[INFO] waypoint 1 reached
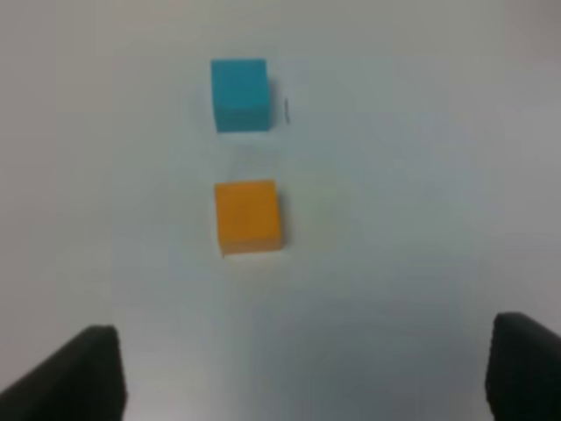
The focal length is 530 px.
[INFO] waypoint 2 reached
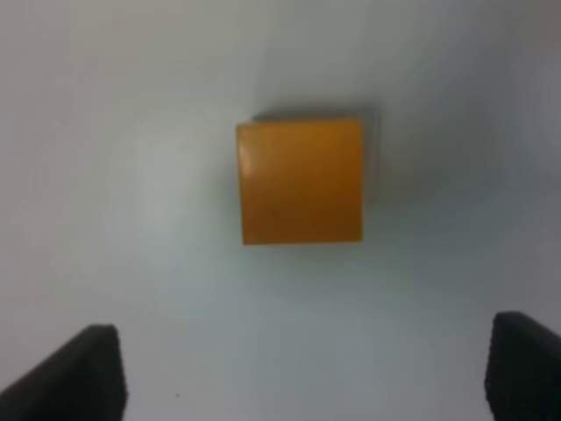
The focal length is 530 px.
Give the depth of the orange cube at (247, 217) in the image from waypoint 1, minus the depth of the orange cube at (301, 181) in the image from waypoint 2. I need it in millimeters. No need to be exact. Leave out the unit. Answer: 173
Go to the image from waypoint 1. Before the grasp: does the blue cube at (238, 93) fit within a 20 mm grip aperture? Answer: No
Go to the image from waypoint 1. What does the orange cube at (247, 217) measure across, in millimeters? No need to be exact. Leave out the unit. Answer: 41
